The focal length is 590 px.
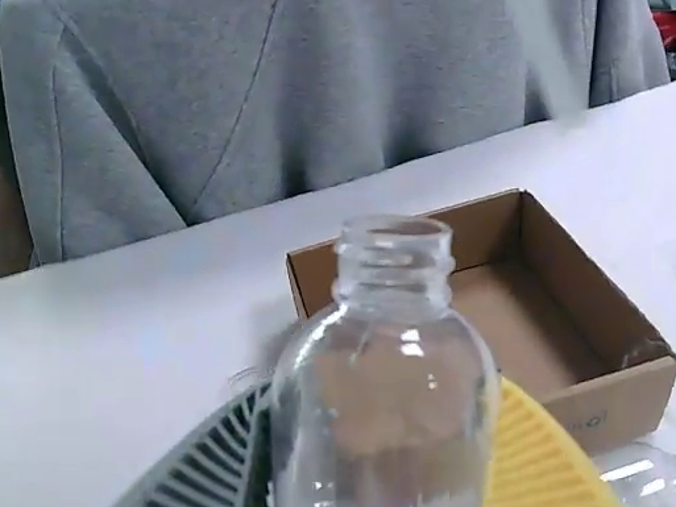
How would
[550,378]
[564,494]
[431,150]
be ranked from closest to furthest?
[564,494] → [550,378] → [431,150]

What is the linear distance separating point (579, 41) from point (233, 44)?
1.138 ft

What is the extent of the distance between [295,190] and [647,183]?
1.066 feet

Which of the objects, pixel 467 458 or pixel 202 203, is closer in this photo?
pixel 467 458

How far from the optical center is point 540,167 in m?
0.572

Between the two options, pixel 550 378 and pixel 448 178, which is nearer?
pixel 550 378

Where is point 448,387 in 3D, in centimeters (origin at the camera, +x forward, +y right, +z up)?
(10.2, 1.9, -2.3)

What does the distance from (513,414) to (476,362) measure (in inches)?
0.46

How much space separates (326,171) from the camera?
599 mm

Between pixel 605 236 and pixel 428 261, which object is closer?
pixel 428 261

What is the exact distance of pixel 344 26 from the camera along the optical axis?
20.01 inches

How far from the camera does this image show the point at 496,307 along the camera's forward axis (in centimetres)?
43.5

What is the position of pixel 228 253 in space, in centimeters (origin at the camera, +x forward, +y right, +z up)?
(54.1, -9.9, 0.0)

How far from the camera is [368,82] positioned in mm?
547

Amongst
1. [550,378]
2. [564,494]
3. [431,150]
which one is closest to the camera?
[564,494]

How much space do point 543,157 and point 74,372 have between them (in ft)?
1.516

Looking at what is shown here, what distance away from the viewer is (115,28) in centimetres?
47.5

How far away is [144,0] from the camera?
47.0cm

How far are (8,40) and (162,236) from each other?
0.203 m

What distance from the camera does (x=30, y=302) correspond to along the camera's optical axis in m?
0.546

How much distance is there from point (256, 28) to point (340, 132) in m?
0.122

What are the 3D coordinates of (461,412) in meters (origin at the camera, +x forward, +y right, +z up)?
(0.102, 0.022, -0.028)

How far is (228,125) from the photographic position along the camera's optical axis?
0.540 m
